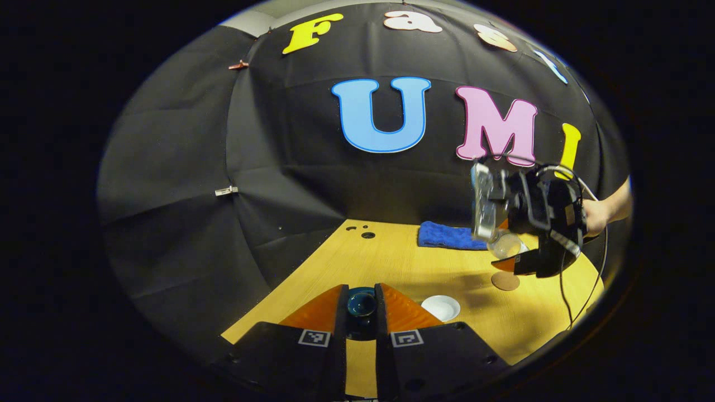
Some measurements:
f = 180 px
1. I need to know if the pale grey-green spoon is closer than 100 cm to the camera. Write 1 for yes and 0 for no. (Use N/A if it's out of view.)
N/A
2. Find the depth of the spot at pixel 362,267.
Approx. 49.5 cm
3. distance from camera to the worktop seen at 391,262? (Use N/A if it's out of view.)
Approx. 51.2 cm
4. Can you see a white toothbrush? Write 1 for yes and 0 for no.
0
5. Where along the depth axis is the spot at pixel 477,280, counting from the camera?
Approx. 37.1 cm
